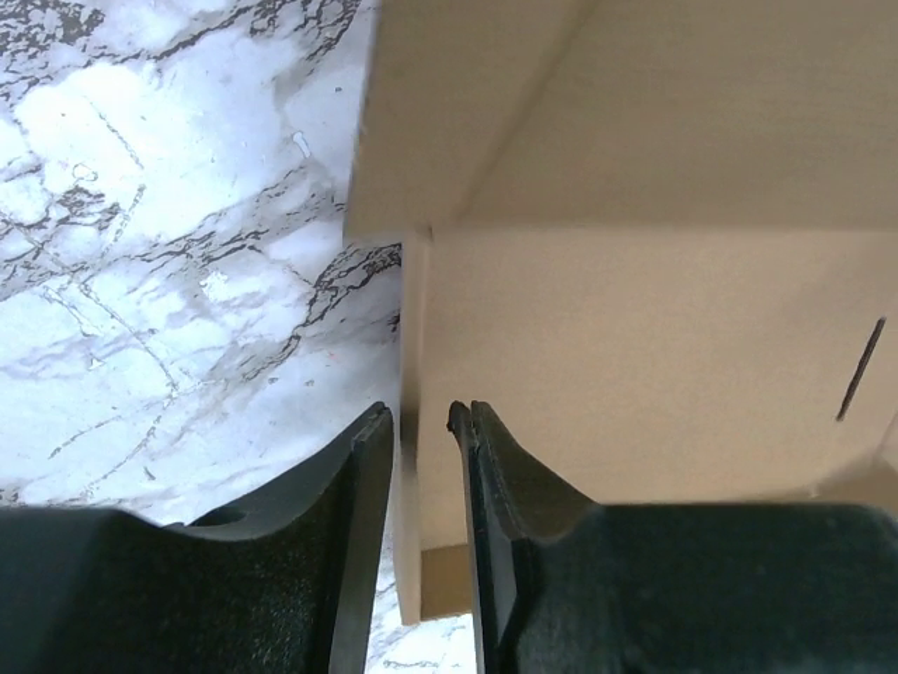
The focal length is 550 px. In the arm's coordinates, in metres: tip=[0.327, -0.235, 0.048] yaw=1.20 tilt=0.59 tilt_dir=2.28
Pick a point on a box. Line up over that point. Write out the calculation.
Box: at (640, 195)
Spot straight below the gripper: (422, 403)
Gap right in the image: about 0.076 m
Gap up in the image: about 0.052 m
Image right, in the arm's axes = (cos(yaw), sin(yaw)) = (cos(1.20), sin(1.20)) = (0.362, 0.932)
Image up, in the arm's axes = (-sin(yaw), cos(yaw)) = (-0.932, 0.362)
Move = gap right * image right + gap up * image up = 0.076 * (0.362, 0.932) + 0.052 * (-0.932, 0.362) = (-0.021, 0.090) m
Target = tip + move = (0.327, -0.235) + (-0.021, 0.090) = (0.306, -0.145) m
Length of the move = sqrt((-0.021)^2 + 0.090^2) = 0.092 m
Lined up already (within 0.02 m)? 0.092 >= 0.02, so no
